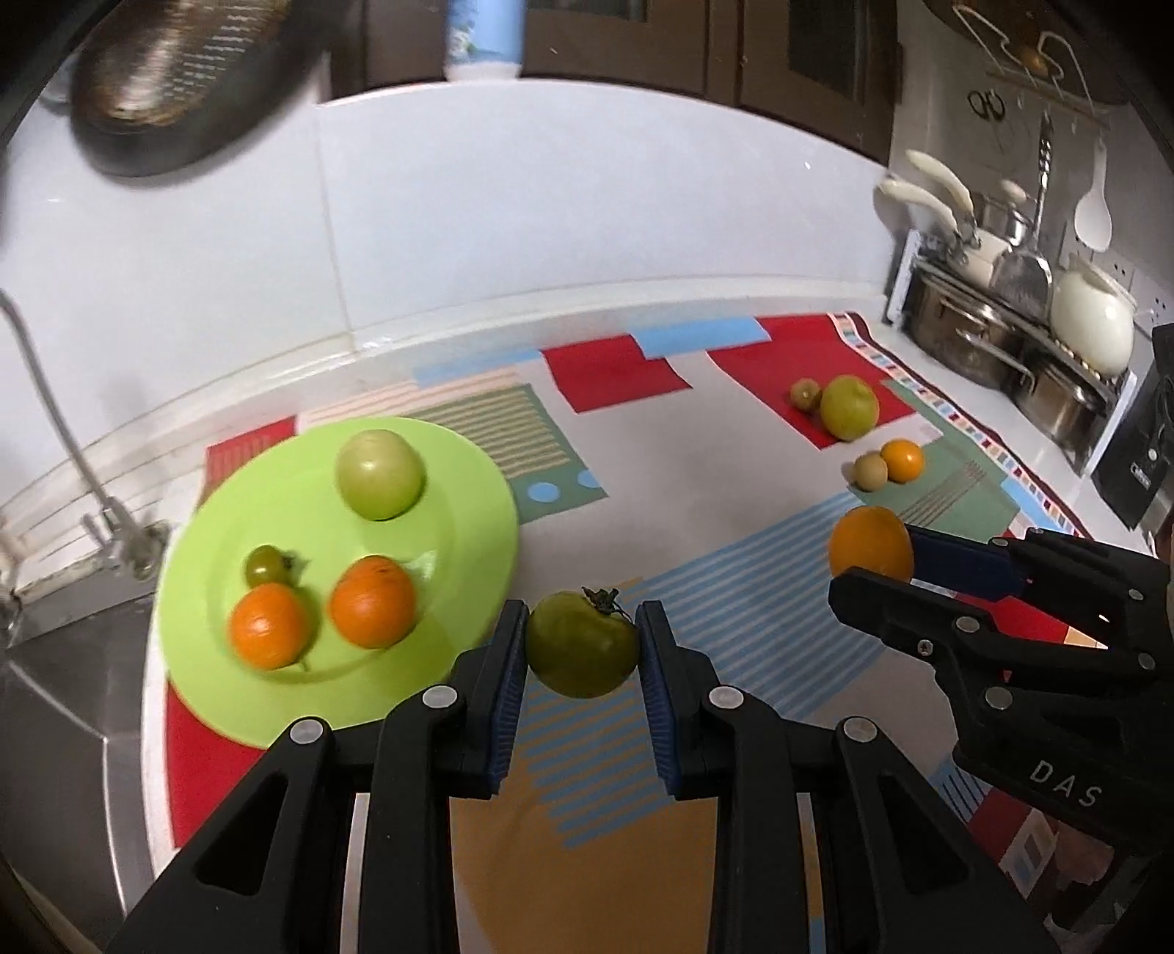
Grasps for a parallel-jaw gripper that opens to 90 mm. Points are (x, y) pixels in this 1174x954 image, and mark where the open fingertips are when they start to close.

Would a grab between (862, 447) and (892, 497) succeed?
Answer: No

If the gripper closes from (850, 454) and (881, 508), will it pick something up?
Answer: Yes

